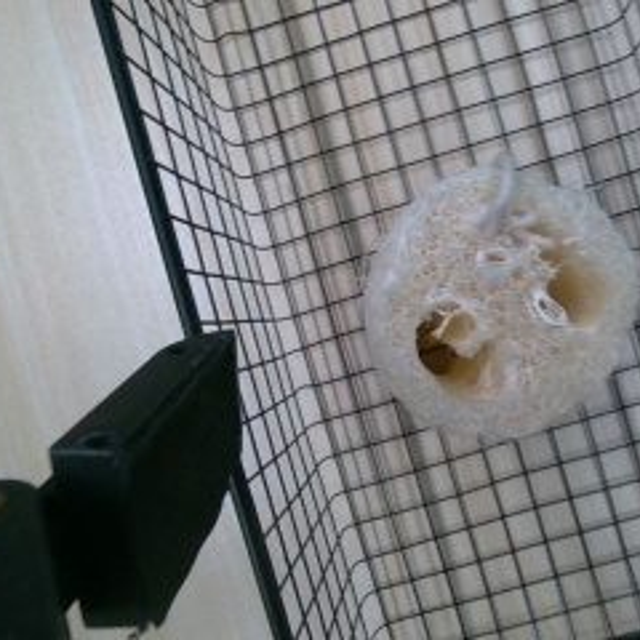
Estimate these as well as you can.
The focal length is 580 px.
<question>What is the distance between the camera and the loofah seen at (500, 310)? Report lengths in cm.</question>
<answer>12.9cm.</answer>
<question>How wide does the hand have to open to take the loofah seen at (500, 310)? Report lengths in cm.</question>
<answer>6.1cm.</answer>
